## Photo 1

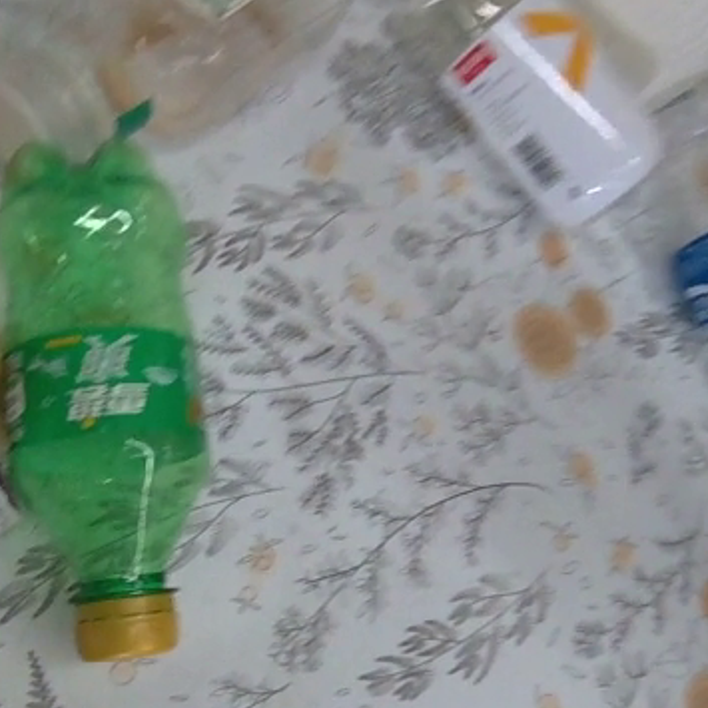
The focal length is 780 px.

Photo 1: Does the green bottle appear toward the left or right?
left
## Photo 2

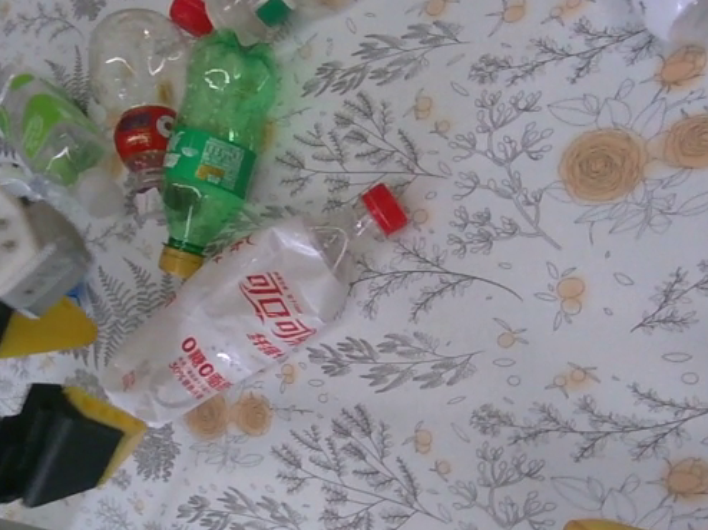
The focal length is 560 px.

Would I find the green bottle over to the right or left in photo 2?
left
